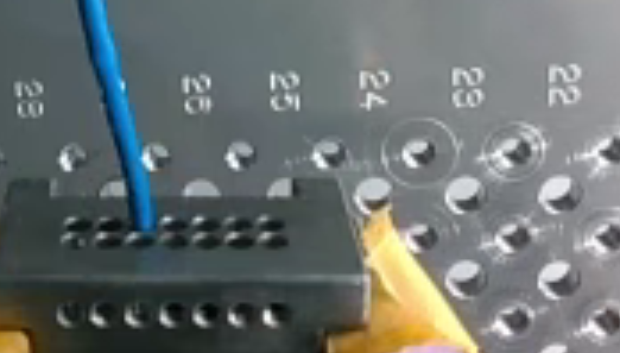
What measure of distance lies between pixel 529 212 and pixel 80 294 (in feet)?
0.486

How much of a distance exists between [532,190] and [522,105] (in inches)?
0.78

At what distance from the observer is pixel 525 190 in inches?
9.86

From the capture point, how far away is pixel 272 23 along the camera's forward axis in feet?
0.788

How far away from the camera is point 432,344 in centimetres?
12.6

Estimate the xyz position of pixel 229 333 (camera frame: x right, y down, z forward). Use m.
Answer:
(-0.009, 0.018, 0.126)

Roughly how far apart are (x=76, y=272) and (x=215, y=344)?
0.018 metres

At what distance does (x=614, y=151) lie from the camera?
248 mm

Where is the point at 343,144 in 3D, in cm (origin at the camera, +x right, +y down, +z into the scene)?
(0.8, -0.7, 24.8)

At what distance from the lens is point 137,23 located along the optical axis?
24.0 centimetres

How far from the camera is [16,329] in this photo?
12.5 cm

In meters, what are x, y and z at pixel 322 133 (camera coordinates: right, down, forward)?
(0.003, -0.010, 0.247)

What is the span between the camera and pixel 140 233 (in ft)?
0.435

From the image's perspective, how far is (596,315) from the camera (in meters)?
0.259

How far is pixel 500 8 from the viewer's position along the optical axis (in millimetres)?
239

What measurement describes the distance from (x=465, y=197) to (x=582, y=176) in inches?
1.00

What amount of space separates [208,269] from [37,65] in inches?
5.22

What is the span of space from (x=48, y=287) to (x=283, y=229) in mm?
30
